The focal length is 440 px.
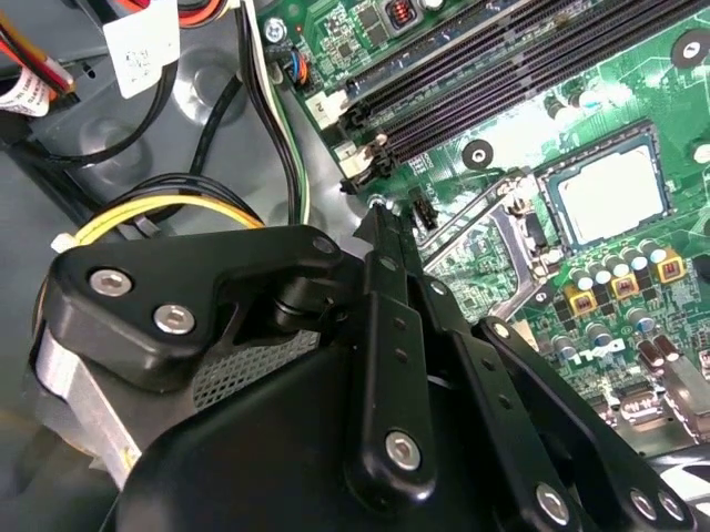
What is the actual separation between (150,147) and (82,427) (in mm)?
139

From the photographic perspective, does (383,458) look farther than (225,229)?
No

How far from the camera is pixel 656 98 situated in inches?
6.02

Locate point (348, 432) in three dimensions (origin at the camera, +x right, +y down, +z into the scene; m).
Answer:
(-0.001, 0.026, 0.068)

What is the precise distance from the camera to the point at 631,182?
162 millimetres

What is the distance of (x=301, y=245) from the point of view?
0.11 meters

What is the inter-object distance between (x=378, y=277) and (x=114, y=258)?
0.06 metres

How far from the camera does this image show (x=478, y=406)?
82 mm

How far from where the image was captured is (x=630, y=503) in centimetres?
7.4

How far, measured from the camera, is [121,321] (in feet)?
0.21

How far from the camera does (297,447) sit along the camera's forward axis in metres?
0.06

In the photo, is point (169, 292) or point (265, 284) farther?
point (265, 284)

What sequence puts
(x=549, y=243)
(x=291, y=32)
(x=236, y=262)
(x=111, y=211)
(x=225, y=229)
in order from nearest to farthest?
(x=236, y=262) < (x=111, y=211) < (x=291, y=32) < (x=549, y=243) < (x=225, y=229)

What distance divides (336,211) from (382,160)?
4.3 centimetres

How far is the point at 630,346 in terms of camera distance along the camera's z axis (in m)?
0.21

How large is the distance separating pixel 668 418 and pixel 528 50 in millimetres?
197

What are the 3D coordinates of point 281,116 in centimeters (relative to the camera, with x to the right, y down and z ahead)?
(-2.6, -5.3, 15.9)
